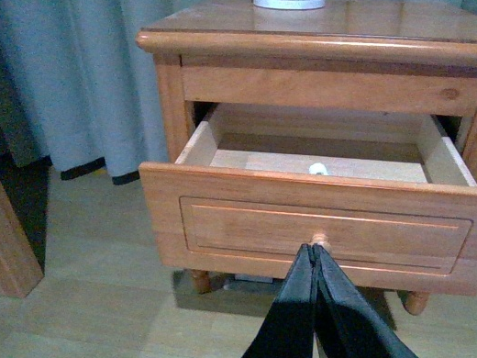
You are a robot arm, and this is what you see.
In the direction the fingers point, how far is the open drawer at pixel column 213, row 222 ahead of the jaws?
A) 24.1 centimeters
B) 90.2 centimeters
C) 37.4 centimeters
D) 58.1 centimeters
A)

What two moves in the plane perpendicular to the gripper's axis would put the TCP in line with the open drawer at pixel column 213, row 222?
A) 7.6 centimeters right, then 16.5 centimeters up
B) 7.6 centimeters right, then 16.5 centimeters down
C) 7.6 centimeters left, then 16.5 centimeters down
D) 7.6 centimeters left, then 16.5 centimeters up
C)

